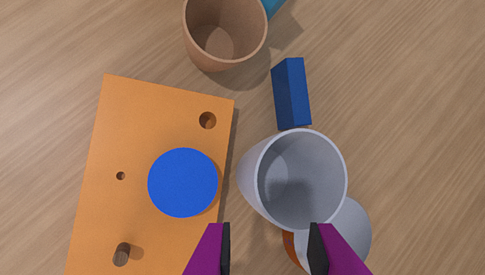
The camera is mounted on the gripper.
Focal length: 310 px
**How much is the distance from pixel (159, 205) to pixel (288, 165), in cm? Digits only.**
13.2

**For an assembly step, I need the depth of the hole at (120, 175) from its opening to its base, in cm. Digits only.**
0.9

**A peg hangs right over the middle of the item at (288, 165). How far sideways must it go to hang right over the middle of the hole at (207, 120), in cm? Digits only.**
7.6

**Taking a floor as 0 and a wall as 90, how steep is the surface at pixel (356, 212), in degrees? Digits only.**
0

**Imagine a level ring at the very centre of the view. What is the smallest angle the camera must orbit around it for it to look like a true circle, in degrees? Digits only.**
17

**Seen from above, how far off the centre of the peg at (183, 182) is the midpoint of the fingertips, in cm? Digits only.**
2.3

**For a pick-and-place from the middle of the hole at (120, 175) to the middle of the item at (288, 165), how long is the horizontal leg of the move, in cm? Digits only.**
12.8

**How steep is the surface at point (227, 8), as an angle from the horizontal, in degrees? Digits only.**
80

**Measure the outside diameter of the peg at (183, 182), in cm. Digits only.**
5.3

